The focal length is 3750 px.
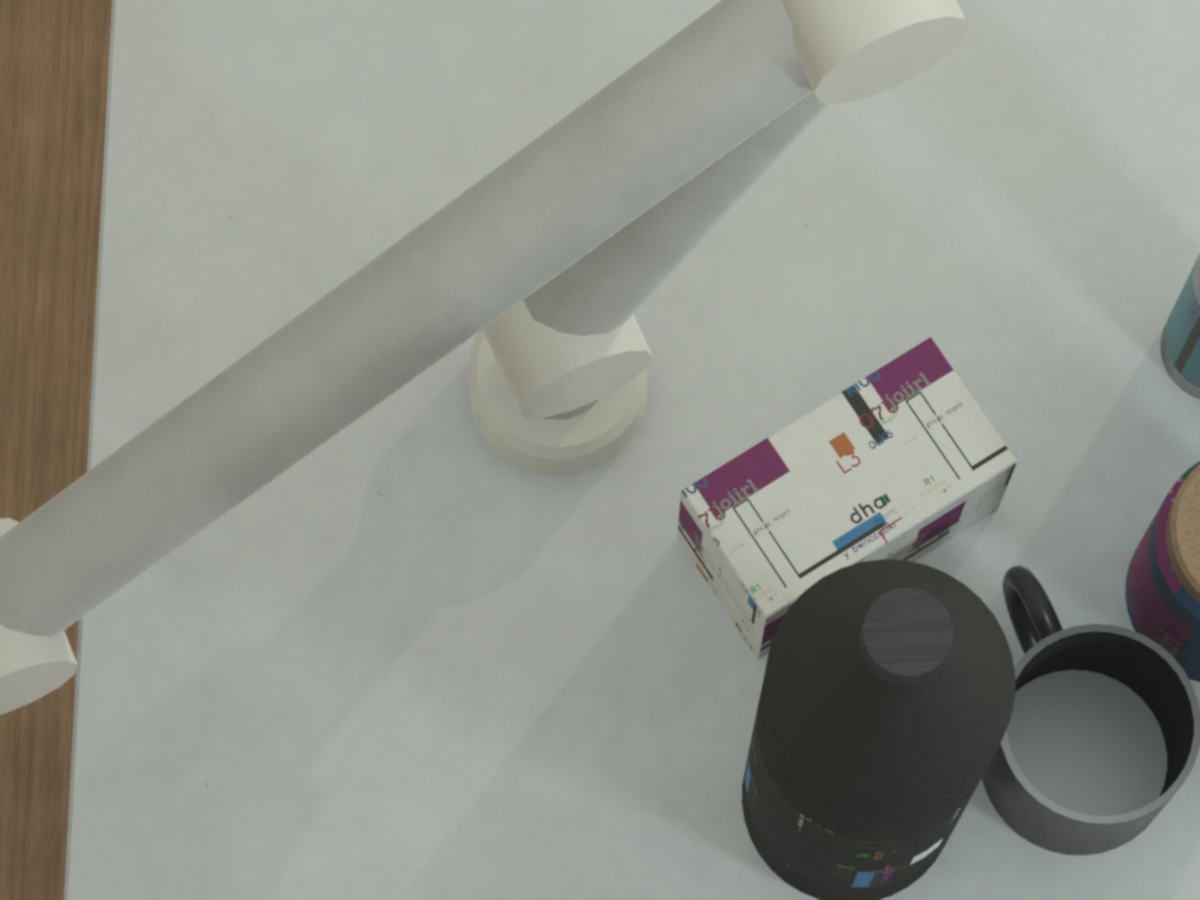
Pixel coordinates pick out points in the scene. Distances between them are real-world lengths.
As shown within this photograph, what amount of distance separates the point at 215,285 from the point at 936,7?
45.9 cm

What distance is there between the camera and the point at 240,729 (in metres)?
1.55

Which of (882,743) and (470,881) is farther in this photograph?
(470,881)

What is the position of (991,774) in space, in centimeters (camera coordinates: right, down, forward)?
(15.8, 13.1, 151.7)

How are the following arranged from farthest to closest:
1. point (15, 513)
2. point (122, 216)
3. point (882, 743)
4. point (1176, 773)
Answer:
1. point (15, 513)
2. point (122, 216)
3. point (1176, 773)
4. point (882, 743)

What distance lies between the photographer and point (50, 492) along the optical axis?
237.0cm

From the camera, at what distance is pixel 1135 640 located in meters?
1.48

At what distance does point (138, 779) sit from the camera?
1.54 metres

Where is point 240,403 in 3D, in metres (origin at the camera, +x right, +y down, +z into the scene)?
(-0.132, -0.017, 1.375)

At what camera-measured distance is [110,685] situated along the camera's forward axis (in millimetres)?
1556

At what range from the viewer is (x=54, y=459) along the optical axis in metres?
2.38

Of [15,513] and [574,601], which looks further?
[15,513]

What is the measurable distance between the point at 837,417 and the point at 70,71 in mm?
1064

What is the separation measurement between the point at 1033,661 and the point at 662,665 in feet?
0.52

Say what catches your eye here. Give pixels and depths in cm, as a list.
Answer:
- box (845,490): 149.7 cm

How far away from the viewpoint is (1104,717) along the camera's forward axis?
1548 millimetres

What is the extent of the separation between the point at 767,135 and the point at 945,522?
26.5cm

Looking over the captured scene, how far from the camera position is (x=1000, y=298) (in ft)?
5.25
